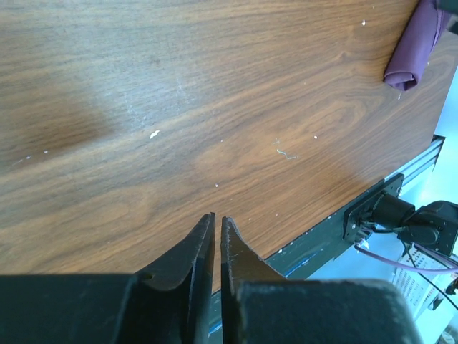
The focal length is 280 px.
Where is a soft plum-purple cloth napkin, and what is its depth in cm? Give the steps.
Position in the image: (428, 21)
Endpoints: (400, 37), (431, 52)
Size in the image = sqrt((431 - 400)^2 + (52 - 37)^2) = 34 px
Actual size ≈ 4.6 cm
Depth = focal length * actual size / size in the image = 280 * 4.6 / 34 = 37.9 cm
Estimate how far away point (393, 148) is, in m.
0.524
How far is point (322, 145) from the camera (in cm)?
37.0
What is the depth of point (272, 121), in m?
0.293
